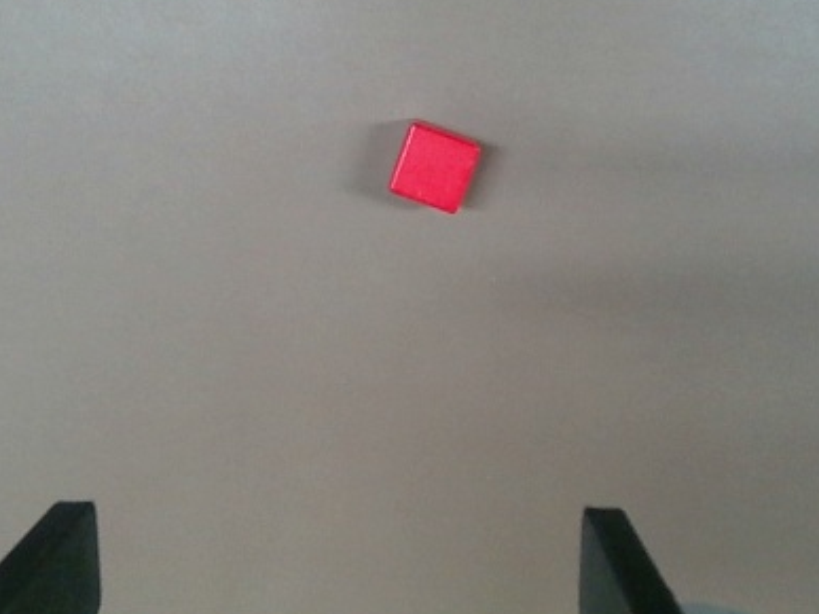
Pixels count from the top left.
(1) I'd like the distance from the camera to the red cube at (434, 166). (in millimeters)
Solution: 561 mm.
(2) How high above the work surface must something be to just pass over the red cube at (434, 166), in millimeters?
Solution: 49 mm.
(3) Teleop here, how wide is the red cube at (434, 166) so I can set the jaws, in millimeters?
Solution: 52 mm.
